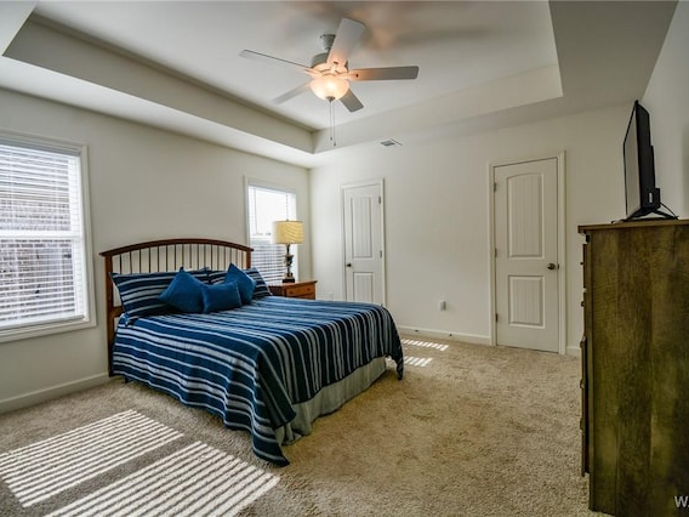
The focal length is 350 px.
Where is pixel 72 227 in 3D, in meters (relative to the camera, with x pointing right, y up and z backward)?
(-2.36, 0.27, -3.04)

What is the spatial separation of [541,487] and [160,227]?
3745 millimetres

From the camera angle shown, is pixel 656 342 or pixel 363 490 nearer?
pixel 656 342

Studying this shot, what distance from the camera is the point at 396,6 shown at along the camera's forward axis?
2.29 metres

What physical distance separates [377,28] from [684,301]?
2.41 m

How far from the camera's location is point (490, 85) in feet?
11.2

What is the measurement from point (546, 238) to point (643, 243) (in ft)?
8.15

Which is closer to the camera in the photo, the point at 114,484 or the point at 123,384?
the point at 114,484

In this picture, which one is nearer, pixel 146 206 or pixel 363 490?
pixel 363 490

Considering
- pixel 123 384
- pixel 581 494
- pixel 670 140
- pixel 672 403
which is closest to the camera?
pixel 672 403

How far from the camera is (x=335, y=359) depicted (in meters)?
2.53

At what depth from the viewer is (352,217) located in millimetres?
5114

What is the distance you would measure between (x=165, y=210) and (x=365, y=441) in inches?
119

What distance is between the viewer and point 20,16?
1.94 metres

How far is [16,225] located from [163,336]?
1459mm

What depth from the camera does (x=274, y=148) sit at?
4.42 m

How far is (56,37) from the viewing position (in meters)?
2.45

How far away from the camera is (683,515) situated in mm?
1381

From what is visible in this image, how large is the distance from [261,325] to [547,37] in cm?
302

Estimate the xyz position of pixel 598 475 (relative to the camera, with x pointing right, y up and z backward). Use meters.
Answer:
(1.09, -0.93, -1.51)

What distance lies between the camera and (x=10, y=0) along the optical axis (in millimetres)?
1810

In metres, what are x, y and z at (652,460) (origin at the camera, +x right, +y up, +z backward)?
(1.23, -0.81, -1.42)

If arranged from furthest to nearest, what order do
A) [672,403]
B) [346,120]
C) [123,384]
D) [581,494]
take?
1. [346,120]
2. [123,384]
3. [581,494]
4. [672,403]
